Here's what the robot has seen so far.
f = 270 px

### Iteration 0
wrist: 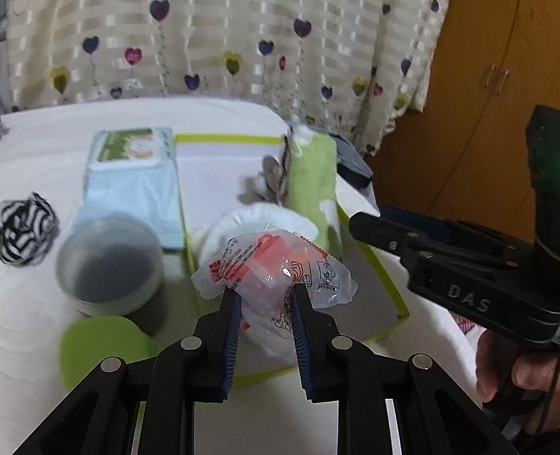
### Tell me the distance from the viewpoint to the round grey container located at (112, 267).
13.3 cm


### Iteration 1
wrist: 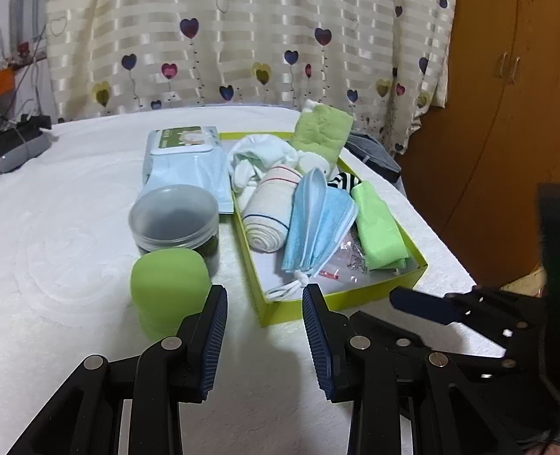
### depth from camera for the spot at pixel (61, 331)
14.7 cm

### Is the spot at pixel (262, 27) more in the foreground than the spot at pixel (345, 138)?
no

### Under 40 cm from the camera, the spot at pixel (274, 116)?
no

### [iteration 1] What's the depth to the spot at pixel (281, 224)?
21.5 cm

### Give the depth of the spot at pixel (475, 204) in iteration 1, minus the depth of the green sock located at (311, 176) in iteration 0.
58.2 cm

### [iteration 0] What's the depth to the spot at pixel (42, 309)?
13.7 cm

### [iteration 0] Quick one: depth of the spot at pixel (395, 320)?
19.5 cm

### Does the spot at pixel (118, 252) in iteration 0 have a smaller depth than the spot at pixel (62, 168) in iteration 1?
yes

